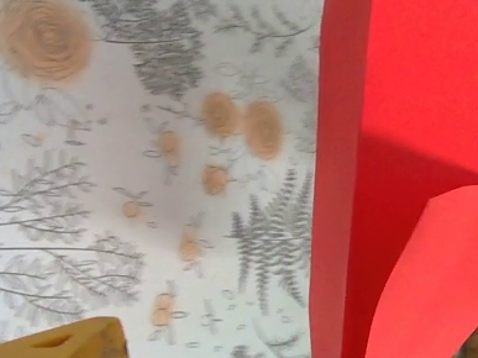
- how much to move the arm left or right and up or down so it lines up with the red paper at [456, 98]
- Right 4.4 cm, then up 2.3 cm
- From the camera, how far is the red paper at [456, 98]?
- About 15.1 cm
